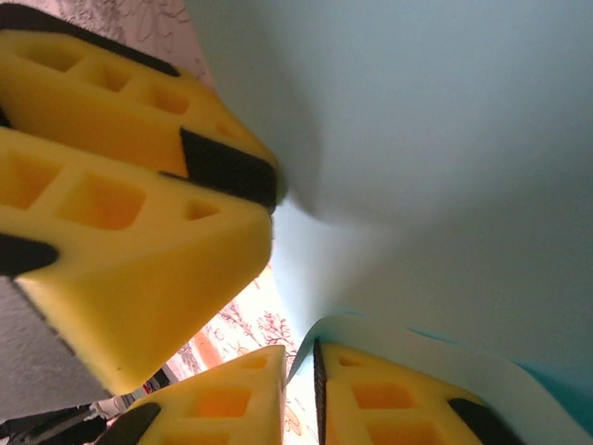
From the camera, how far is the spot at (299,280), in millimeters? 94 millimeters
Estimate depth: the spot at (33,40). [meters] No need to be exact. 0.07 meters
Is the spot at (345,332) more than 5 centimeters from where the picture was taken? Yes
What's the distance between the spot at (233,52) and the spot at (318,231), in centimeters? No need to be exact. 4 centimeters
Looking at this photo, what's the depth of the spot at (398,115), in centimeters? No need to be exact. 5 centimeters
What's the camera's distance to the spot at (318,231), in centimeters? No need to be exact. 8 centimeters
